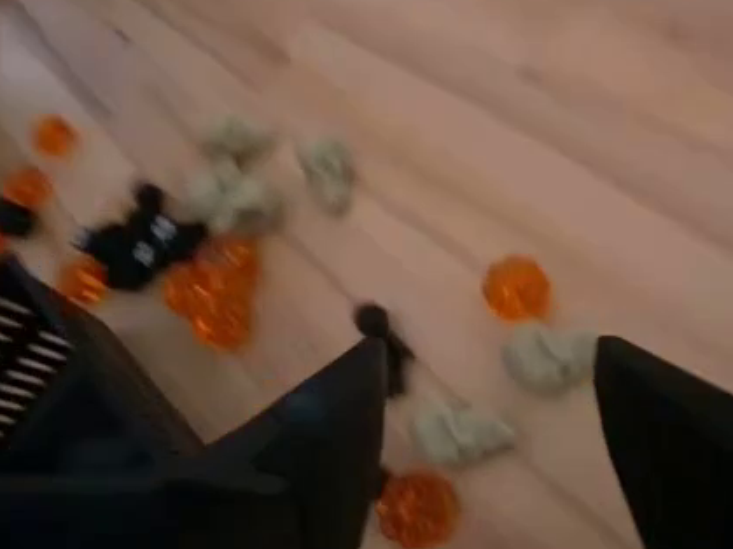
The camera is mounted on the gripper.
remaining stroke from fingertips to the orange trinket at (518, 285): 8.8 centimeters
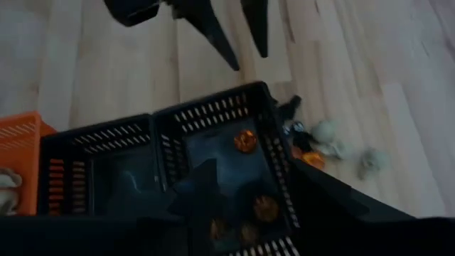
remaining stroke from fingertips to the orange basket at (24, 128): 12.6 centimeters
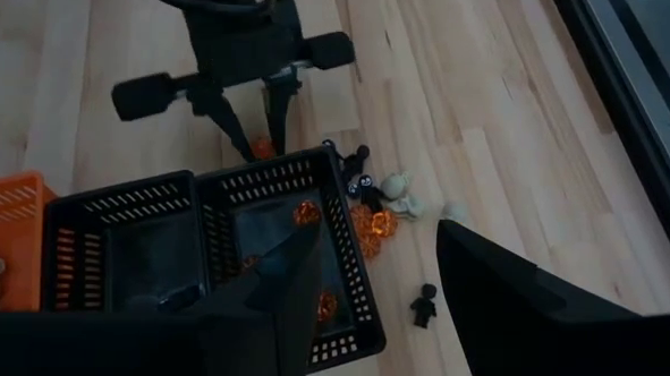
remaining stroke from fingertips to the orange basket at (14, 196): 17.2 centimeters
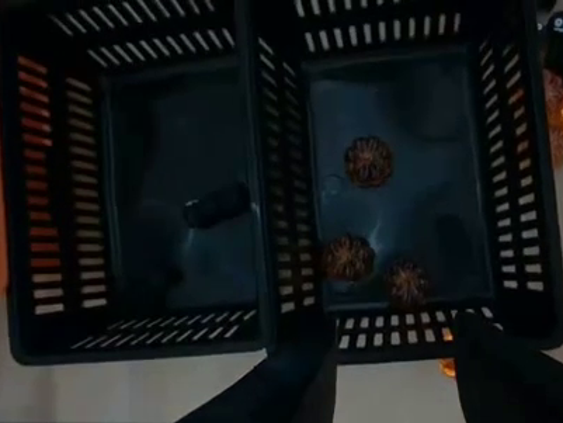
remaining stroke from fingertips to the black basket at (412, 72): 14.8 centimeters
